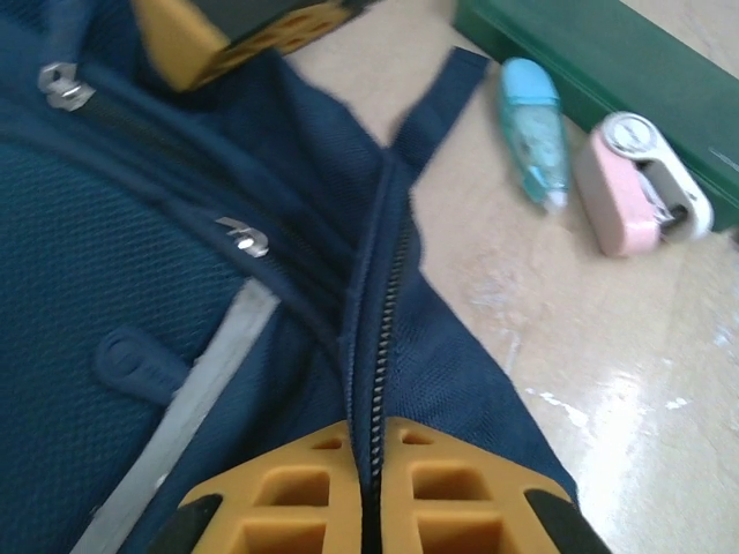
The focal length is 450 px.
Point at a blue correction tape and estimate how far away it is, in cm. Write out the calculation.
Location: (529, 98)
Endpoints: (507, 139), (564, 130)
Size in pixels = sqrt((564 - 507)^2 + (139 - 130)^2) = 58 px
Real size ≈ 2.8 cm
Depth = focal length * real size / size in pixels = 450 * 2.8 / 58 = 21.7 cm
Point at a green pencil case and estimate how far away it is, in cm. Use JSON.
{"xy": [609, 60], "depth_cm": 23.5}
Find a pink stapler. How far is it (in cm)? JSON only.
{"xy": [642, 199], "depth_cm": 19.9}
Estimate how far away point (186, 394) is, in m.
0.121
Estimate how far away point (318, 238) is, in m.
0.150
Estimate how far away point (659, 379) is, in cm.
18.6
